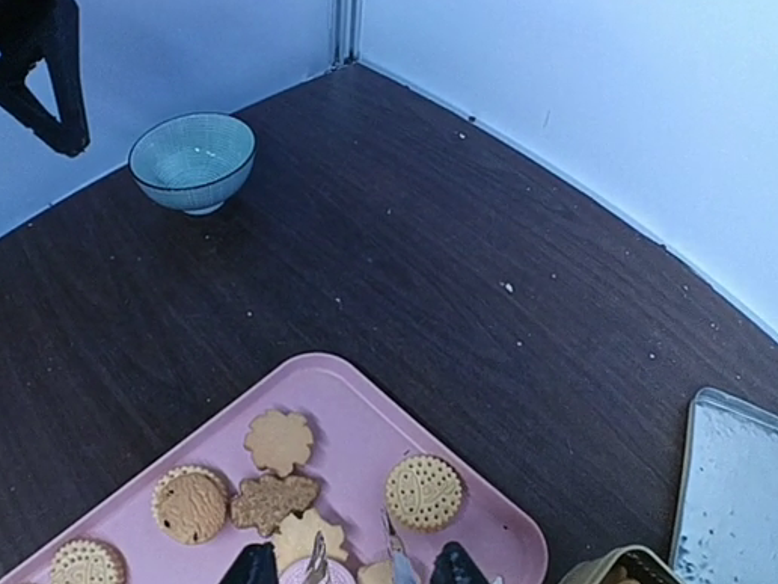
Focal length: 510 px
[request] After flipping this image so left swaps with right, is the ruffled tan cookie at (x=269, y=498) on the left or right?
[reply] Right.
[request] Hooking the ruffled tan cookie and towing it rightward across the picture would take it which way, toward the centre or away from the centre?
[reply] Toward the centre.
